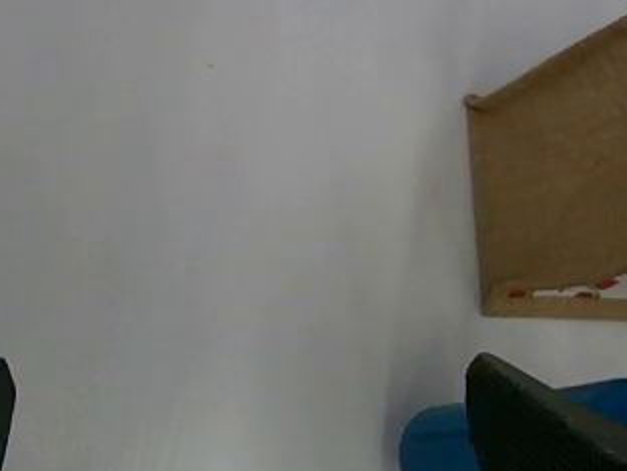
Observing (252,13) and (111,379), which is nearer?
(111,379)

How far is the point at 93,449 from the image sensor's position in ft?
1.201

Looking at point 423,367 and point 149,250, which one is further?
point 423,367

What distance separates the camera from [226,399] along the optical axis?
15.71 inches

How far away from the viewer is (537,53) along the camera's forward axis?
54.1 cm

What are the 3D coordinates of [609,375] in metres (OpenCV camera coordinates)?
(0.182, 0.087, 0.503)

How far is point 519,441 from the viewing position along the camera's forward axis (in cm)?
12.4

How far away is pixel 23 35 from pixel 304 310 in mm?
209

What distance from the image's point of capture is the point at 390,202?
468 millimetres

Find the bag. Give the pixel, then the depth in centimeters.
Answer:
[609,151], 42.6 centimeters

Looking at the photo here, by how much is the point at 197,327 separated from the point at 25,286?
90 millimetres

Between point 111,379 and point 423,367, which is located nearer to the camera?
point 111,379

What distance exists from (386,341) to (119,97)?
0.198m

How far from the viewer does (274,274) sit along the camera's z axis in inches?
16.80

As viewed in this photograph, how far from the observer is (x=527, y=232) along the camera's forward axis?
0.462 m

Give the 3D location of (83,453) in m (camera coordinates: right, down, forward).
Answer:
(-0.111, 0.105, 0.364)

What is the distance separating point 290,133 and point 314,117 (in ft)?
0.063

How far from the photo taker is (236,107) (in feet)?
1.448
